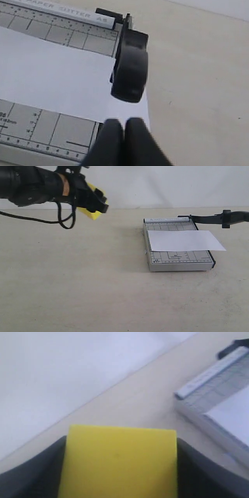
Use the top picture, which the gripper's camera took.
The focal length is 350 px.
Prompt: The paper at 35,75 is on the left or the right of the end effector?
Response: left

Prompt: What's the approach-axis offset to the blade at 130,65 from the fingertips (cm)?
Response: 8.6

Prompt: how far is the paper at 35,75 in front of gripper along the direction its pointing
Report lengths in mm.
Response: 270

